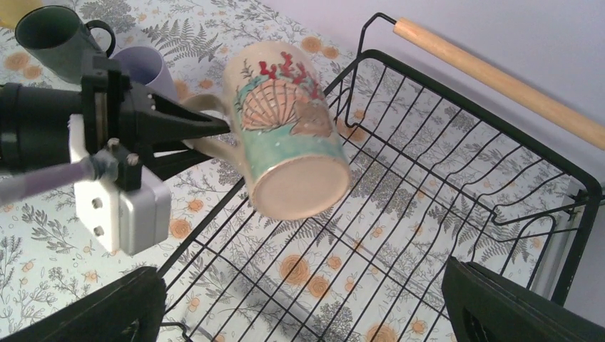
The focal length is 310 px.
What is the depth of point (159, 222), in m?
0.175
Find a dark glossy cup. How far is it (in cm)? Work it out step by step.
Position in the image: (53, 35)
Edge pixels: (42, 64), (80, 19)
Apparent size = √((80 - 42)² + (64 - 19)²) = 59 px
Actual size ≈ 9.0 cm
Depth = focal length · actual size / apparent size = 310 · 9.0 / 59 = 47.3 cm
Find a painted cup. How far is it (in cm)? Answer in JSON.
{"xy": [288, 158], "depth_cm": 19.4}
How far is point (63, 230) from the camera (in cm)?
43.5
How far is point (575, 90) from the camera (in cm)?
39.8
